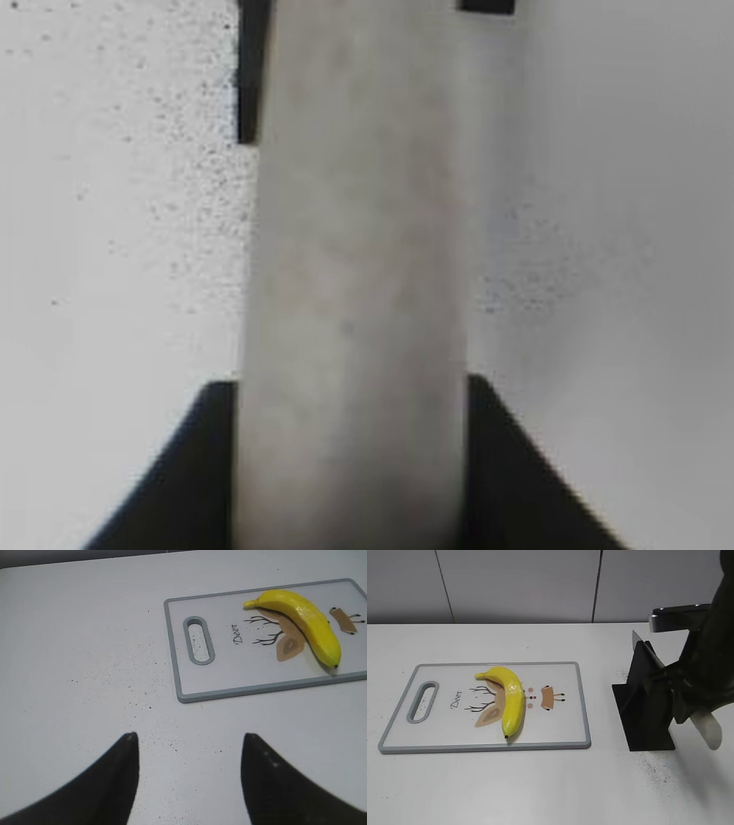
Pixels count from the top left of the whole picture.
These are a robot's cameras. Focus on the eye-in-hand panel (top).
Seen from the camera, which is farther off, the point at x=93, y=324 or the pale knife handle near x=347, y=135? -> When the point at x=93, y=324 and the pale knife handle near x=347, y=135 are compared by camera distance, the farther is the point at x=93, y=324.
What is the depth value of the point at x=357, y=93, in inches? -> The distance from the camera to the point at x=357, y=93 is 3.5in.
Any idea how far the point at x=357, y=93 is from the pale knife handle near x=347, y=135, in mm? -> The 3D distance between the point at x=357, y=93 and the pale knife handle near x=347, y=135 comes to 3mm.
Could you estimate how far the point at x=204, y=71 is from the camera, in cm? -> The point at x=204, y=71 lies at roughly 23.5cm from the camera.
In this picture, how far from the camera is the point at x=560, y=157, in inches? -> The depth of the point at x=560, y=157 is 9.6in.
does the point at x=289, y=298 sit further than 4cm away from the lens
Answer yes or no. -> yes
